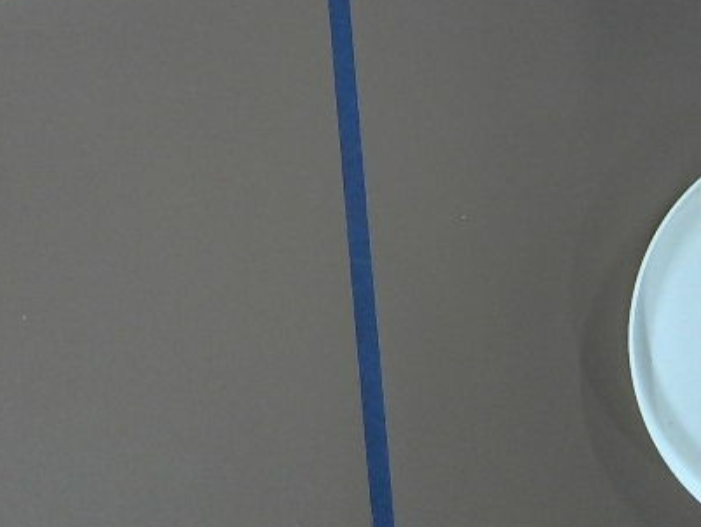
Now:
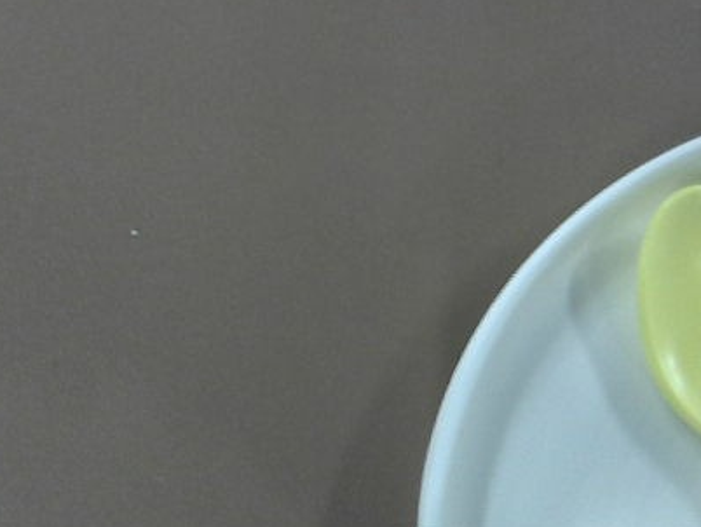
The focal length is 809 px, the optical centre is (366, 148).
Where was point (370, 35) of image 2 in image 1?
[543, 105]
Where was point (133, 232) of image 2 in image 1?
[455, 219]
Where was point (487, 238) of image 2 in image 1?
[616, 188]
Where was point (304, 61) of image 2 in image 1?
[515, 124]
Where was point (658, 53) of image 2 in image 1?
[679, 84]
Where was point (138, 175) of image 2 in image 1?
[452, 193]
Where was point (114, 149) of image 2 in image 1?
[438, 183]
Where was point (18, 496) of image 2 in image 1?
[432, 346]
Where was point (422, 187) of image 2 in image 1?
[582, 171]
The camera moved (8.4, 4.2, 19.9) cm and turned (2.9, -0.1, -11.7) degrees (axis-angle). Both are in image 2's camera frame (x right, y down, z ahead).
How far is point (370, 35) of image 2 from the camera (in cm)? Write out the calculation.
Match in image 1: (543, 105)
Lens distortion: small
Corrected for the turn = (543, 105) rotated by (-2.9, 0.1, 11.7) degrees = (545, 183)
Parallax in x = 545 - 370 = 175 px
Pixels from centre = 545 - 366 = 179 px
Depth = (focal length × move right - pixels from centre × move ahead) / parallax = (809 × 8.4 - 179 × 19.9) / 175 = (6795.6 - 3562.1) / 175 = 3233.5 / 175 = 18.5 cm
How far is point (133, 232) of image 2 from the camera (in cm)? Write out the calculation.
Match in image 1: (455, 219)
Lens distortion: small
Corrected for the turn = (455, 219) rotated by (-2.9, 0.1, 11.7) degrees = (436, 277)
Parallax in x = 436 - 133 = 303 px
Pixels from centre = 436 - 366 = 70 px
Depth = (focal length × move right - pixels from centre × move ahead) / parallax = (809 × 8.4 - 70 × 19.9) / 303 = (6795.6 - 1393) / 303 = 5402.6 / 303 = 17.8 cm
